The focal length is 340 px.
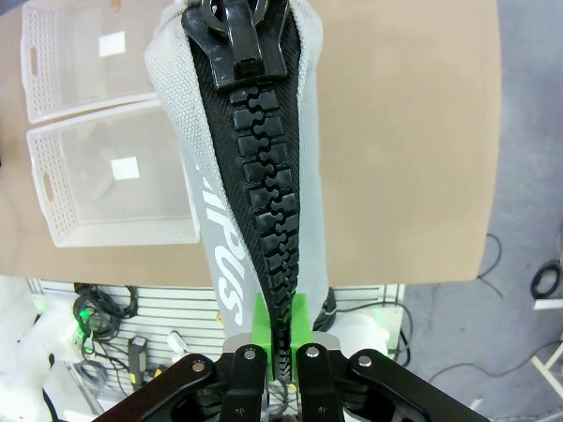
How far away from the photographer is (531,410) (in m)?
1.928

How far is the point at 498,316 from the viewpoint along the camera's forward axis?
1604 millimetres

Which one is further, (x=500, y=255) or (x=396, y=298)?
(x=500, y=255)

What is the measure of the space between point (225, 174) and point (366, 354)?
7.2 centimetres

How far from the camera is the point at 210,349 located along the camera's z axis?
2.716ft

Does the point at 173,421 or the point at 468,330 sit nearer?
the point at 173,421

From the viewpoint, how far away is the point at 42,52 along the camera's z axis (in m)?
0.432

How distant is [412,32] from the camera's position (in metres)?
0.432

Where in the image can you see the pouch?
[250, 167]

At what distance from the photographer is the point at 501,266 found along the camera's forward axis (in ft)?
4.903

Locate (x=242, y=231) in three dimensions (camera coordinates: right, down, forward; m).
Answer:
(-0.012, 0.006, 0.102)

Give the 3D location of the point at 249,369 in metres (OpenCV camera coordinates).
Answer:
(-0.010, 0.048, 0.095)

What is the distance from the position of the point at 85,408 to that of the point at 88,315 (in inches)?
24.39

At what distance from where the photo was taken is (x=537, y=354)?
5.604ft

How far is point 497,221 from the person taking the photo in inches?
55.55

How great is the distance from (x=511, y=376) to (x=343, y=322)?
78.93 inches

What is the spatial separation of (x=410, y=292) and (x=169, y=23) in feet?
5.540

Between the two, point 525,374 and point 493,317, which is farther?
point 525,374
